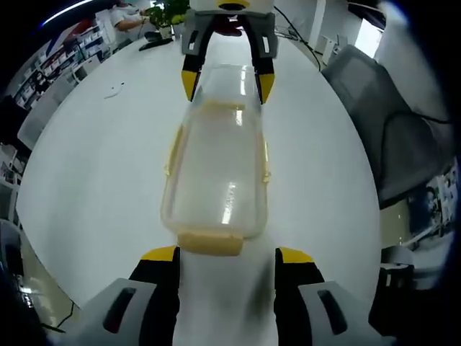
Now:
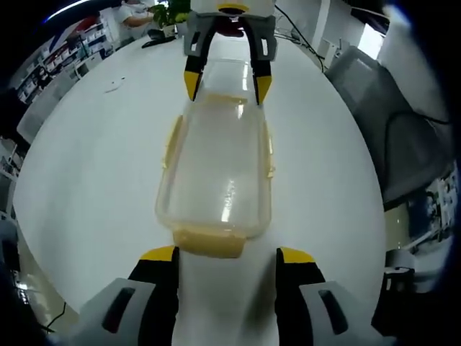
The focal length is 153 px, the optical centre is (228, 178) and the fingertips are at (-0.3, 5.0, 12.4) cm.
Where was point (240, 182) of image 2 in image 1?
[239, 186]
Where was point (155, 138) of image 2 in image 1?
[158, 146]
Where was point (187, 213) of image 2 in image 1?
[190, 217]
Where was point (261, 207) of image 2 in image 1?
[258, 210]
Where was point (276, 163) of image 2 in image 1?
[271, 169]
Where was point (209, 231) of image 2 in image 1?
[210, 233]
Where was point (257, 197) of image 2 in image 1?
[254, 201]
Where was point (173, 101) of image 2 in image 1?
[173, 108]
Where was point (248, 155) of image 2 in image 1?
[246, 161]
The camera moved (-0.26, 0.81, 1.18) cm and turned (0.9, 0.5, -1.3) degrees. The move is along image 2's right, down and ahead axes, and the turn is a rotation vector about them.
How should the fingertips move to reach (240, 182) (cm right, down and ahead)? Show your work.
Match in image 1: (239, 186)
Lens distortion: small
Without the rotation = (239, 186) rotated by (-0.9, -0.5, 1.3) degrees = (237, 189)
Shift in y = 189 - 182 = 7 px, too small to triangulate
Depth ≈ 15.9 cm
Right of the camera = (x - centre x) · depth / focal length = (240 - 228) · 15.9 / 153 = 1.2 cm
Down from the camera = (y - centre y) · depth / focal length = (182 - 178) · 15.9 / 153 = 0.4 cm
Offset = (right, down, depth) - fingertips = (1.2, 0.4, 15.9) - (-0.3, 5.0, 12.4) = (1.5, -4.6, 3.5) cm
Would closing now pinch that exact spot? no
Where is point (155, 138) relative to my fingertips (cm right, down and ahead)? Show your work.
Match in image 1: (158, 146)
Lens distortion: too large to triangulate
Depth ≈ 18.2 cm
Right of the camera ≈ -9.7 cm
Down from the camera ≈ -5.2 cm
Offset = (right, down, depth) - fingertips = (-9.7, -5.2, 18.2) - (-0.3, 5.0, 12.4) = (-9.4, -10.2, 5.8) cm
Would closing now pinch that exact spot? no
